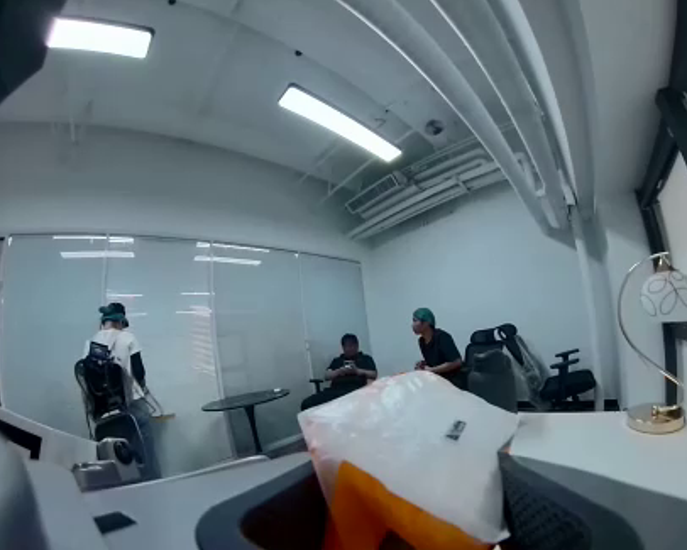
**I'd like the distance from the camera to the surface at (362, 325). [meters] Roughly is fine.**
3.95 meters

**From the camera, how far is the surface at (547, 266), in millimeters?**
2229 millimeters

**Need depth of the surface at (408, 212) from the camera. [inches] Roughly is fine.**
135 inches

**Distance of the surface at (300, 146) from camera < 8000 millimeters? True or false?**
true

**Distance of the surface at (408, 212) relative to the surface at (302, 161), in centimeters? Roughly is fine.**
159 centimeters

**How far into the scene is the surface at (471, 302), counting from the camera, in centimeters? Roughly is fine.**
286 centimeters

